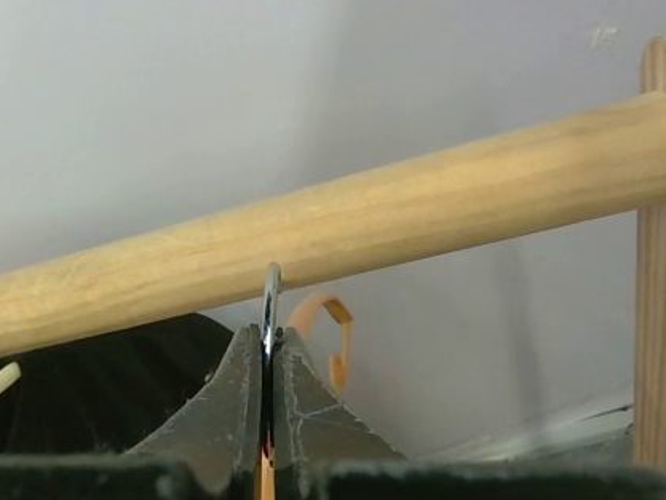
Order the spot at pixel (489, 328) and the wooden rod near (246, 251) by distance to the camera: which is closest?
Closer: the wooden rod near (246, 251)
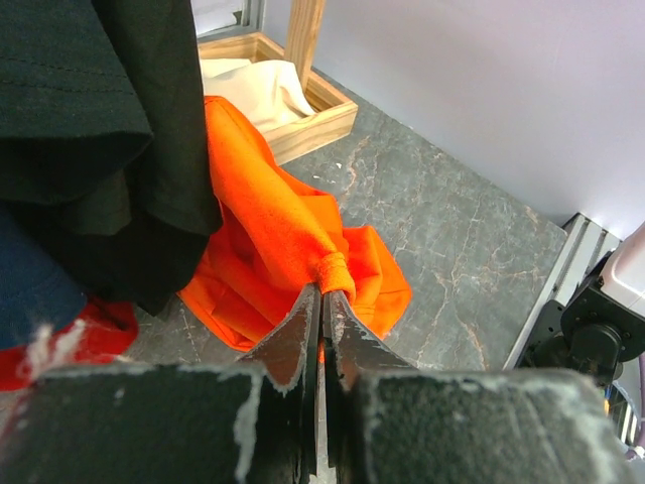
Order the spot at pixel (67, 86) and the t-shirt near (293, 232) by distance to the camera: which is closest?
Closer: the spot at pixel (67, 86)
